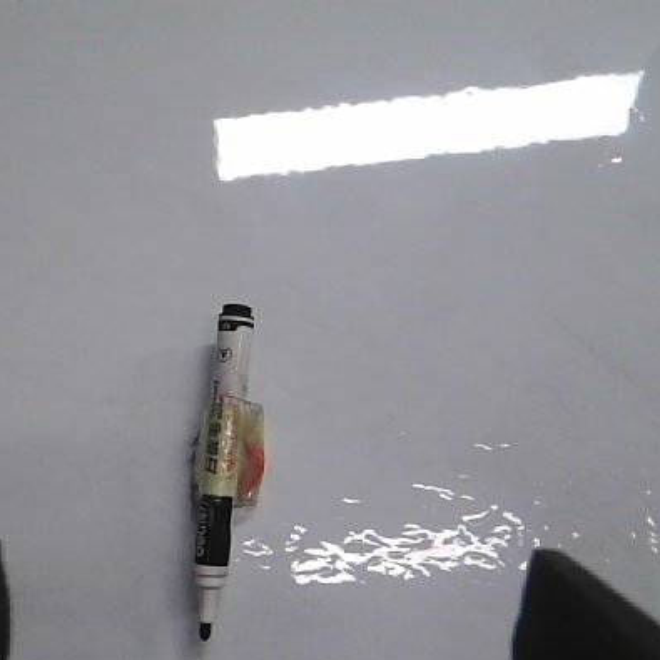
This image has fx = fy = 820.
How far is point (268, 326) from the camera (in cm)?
37.3
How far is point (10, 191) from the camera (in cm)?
37.5
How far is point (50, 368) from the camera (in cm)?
36.1
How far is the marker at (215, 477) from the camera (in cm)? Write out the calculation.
Physical size ≈ 13.5 cm
Endpoints: (200, 635), (233, 304)
Size in pixels = sqrt((233 - 200)^2 + (635 - 304)^2) = 333 px
Distance from the camera = focal length * physical size / size in pixels = 820 * 13.5 / 333 = 33.2 cm
